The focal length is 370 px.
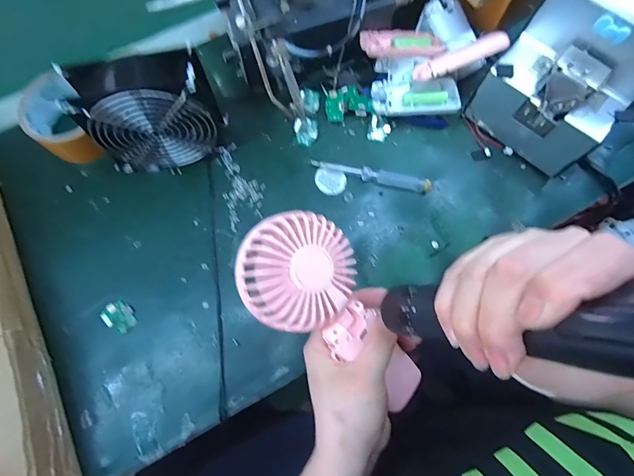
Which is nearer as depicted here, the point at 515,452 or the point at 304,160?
the point at 515,452

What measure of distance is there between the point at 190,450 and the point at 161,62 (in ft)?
1.675

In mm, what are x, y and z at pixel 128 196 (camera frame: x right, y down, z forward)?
(-211, -47, 419)

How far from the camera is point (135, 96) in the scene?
329mm

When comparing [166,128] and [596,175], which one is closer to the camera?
[166,128]

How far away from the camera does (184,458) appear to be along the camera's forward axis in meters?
0.530

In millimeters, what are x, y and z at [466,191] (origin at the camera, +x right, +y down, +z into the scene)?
(167, -52, 417)

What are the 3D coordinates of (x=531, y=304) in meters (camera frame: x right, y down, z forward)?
(0.089, 0.028, 0.154)

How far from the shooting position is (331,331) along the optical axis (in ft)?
0.936

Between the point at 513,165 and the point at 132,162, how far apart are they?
1.397ft

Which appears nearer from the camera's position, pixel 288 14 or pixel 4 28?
pixel 288 14

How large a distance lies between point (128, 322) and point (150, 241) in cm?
8.6

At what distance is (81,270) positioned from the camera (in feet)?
1.283

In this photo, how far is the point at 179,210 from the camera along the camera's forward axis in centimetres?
41.3

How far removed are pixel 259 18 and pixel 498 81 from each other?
237 mm

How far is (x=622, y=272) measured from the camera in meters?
0.139

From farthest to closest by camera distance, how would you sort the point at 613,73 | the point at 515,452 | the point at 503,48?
the point at 503,48
the point at 613,73
the point at 515,452

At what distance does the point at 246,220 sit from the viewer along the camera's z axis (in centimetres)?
40.8

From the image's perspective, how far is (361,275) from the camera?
39.1cm

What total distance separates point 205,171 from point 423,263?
0.262 m

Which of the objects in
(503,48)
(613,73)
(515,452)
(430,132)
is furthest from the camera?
(430,132)

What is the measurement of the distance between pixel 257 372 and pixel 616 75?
1.434ft

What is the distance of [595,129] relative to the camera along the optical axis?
0.350 m
